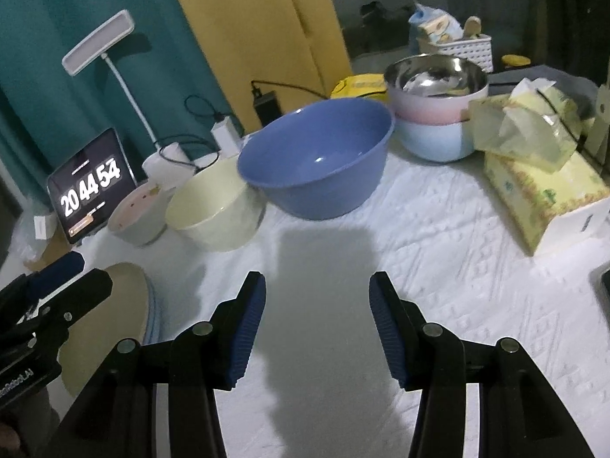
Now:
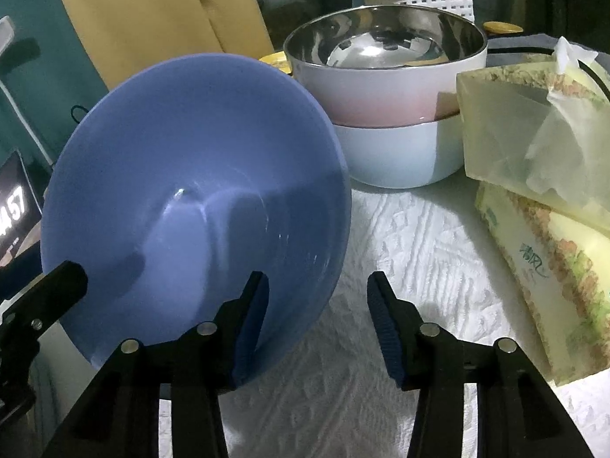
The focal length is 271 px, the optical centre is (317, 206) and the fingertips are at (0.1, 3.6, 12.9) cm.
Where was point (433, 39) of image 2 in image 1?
[462, 78]
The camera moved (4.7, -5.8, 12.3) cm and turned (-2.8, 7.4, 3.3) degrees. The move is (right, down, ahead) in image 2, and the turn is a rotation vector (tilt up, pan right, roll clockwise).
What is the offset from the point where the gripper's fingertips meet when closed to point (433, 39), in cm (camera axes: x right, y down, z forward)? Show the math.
Match in image 1: (462, 78)
Lens distortion: too large to triangulate
Estimated depth ≈ 13.5 cm
Right of the camera ≈ 7.3 cm
Down from the camera ≈ -10.5 cm
Offset = (right, down, depth) − fingertips = (7.3, -10.5, 13.5) − (0.1, 3.6, 12.9) = (7.2, -14.1, 0.6) cm
Between the fingers? no
